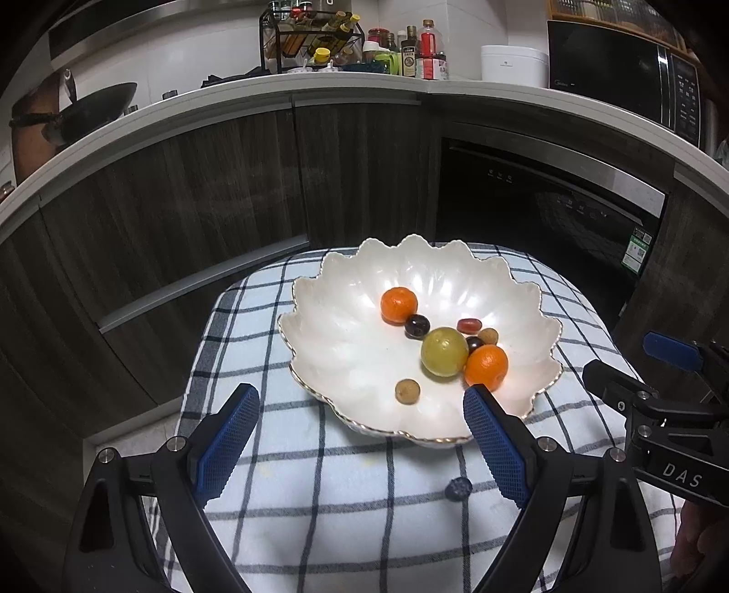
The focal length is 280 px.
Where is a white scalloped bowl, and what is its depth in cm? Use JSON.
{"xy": [346, 337], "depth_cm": 31.6}
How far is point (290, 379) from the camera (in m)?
0.28
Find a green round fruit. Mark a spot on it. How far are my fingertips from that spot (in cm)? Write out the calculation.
Where the fingertips would meet: pixel (359, 383), depth ≈ 13.1 cm
Green round fruit: pixel (444, 351), depth ≈ 24.5 cm
Ahead = object depth − fingertip depth = 24.5 − 13.1 = 11.4 cm
Right of the fingertips ≈ 7.7 cm
Down from the fingertips ≈ 0.2 cm
Straight-line distance = √(ahead² + right² + down²) = √(11.4² + 7.7² + 0.2²) = 13.8 cm
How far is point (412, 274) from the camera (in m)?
0.37
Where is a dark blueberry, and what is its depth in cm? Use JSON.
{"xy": [458, 487], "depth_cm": 17.8}
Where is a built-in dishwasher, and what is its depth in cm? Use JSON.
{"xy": [546, 219], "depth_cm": 49.3}
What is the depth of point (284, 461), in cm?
21.3
